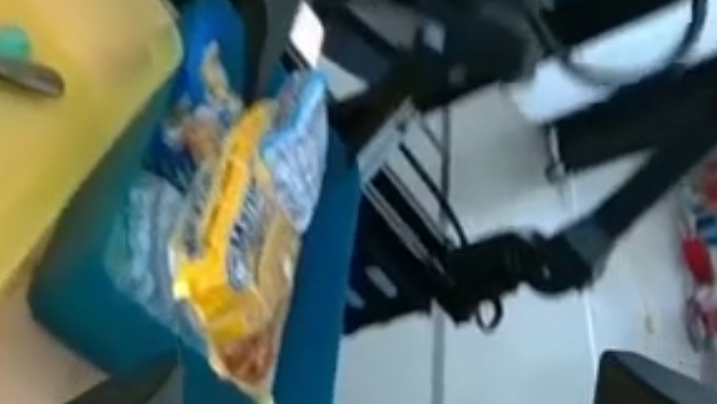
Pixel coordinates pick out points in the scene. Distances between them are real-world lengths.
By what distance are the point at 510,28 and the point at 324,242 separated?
0.237m

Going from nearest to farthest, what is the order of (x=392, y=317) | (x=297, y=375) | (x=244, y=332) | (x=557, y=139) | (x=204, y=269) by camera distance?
(x=204, y=269) < (x=244, y=332) < (x=297, y=375) < (x=392, y=317) < (x=557, y=139)

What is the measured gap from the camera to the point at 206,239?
1.233 feet

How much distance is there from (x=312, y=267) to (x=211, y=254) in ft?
0.607

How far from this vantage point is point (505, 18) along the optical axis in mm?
381

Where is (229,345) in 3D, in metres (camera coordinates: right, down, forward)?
(-0.066, 0.072, 0.406)

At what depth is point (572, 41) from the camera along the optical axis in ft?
1.954

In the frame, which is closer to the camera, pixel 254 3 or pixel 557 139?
pixel 254 3

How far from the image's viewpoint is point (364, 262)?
78.5 centimetres

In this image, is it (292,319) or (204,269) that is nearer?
(204,269)

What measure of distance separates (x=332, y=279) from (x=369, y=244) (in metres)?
0.232

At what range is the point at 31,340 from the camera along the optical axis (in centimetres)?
39.5

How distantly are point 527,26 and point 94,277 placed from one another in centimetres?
23.3

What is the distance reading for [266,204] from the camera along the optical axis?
1.503 ft

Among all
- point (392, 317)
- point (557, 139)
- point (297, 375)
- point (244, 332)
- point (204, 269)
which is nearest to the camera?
point (204, 269)

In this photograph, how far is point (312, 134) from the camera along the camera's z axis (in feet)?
1.816

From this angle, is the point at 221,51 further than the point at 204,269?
Yes

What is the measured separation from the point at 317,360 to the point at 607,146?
4124 millimetres

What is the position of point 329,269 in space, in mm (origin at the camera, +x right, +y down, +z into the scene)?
(-20, 46, 551)

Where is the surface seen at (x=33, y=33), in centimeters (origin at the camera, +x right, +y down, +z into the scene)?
(-19.0, -9.8, 47.0)

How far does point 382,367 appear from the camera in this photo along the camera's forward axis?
95.38 inches

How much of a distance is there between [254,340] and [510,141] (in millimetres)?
3945

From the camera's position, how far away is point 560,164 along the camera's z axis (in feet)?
14.938
